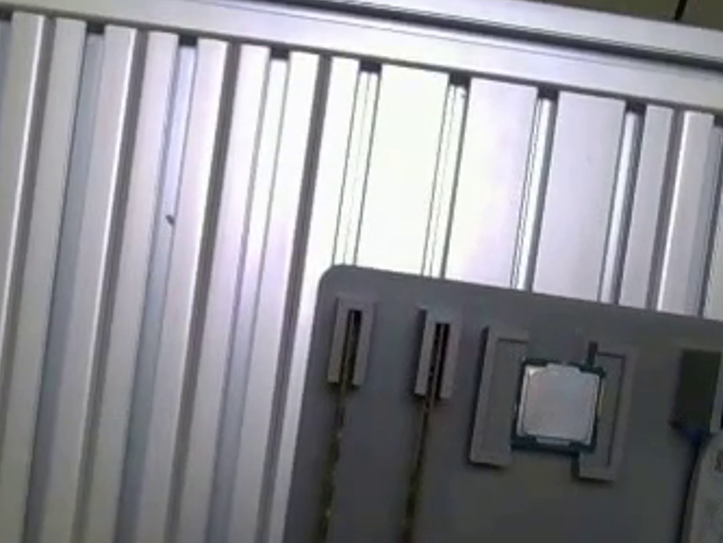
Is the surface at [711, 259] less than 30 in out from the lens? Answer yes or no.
yes

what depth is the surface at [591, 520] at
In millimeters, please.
364 mm

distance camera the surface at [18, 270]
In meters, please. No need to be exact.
0.37 m

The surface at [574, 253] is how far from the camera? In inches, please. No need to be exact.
15 in

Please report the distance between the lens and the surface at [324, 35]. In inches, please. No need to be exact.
15 in

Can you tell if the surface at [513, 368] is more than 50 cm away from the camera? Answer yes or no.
no

